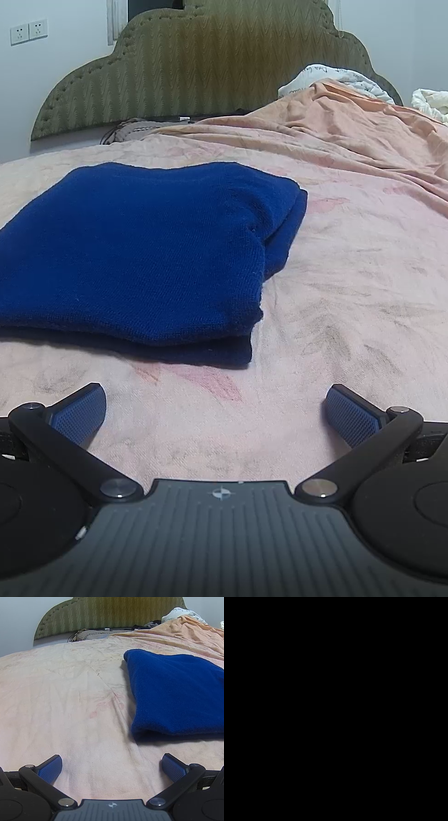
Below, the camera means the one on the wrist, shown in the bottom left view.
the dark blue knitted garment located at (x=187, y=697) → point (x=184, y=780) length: 5 inches.
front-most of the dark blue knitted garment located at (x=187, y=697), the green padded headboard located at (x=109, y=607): The dark blue knitted garment.
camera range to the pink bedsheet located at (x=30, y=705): 9 inches.
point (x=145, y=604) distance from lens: 55 inches.
